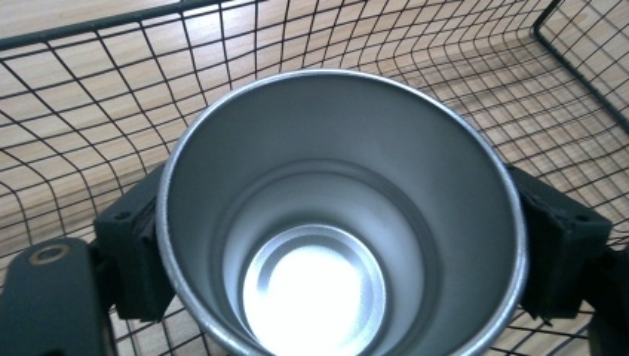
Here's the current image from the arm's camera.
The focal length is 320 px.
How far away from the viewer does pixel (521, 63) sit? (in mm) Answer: Around 222 millimetres.
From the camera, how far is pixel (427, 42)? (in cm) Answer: 22.3 centimetres from the camera.
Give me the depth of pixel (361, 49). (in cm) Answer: Roughly 20.0 centimetres.
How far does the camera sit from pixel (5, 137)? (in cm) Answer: About 16.3 centimetres.
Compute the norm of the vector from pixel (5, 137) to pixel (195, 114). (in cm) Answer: 9.4 centimetres
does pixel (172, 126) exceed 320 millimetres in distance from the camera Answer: No.
